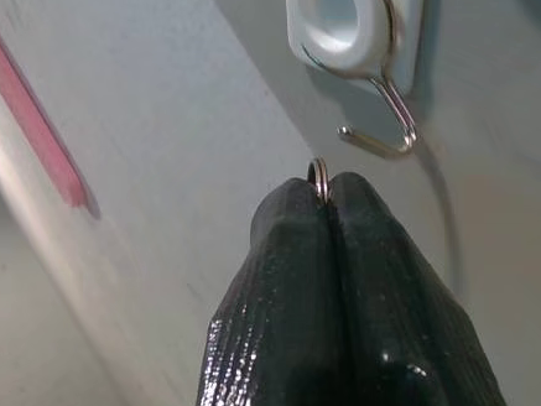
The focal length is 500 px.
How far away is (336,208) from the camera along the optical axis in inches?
3.25

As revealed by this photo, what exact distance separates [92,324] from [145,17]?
0.814m

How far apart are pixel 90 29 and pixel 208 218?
0.123 meters

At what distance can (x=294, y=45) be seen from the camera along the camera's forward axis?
0.134m

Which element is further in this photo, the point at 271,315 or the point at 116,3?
the point at 116,3

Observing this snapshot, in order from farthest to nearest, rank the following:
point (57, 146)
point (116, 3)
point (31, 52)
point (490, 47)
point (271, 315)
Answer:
point (57, 146) > point (31, 52) > point (116, 3) > point (490, 47) > point (271, 315)

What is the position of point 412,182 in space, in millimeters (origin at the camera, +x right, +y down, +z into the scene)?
(39, -6, 137)

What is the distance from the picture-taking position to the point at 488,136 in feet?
0.363

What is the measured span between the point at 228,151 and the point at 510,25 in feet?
0.479

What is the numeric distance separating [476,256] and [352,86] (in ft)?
0.183

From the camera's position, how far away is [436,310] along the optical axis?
63mm

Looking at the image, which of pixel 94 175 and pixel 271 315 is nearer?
pixel 271 315

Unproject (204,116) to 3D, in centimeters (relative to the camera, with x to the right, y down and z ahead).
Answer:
(-2.9, -3.9, 22.5)

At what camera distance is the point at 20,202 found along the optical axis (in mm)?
835

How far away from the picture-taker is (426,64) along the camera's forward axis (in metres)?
0.114

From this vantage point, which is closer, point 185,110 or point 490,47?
point 490,47

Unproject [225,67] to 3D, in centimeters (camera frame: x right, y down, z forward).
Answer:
(-1.7, -5.2, 19.1)

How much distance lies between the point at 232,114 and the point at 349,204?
0.429ft

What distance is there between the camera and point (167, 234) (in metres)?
0.363

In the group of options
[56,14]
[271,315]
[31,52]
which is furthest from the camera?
[31,52]

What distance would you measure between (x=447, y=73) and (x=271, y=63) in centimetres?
6.9

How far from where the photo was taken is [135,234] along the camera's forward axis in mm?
429

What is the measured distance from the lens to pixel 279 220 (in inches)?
3.00
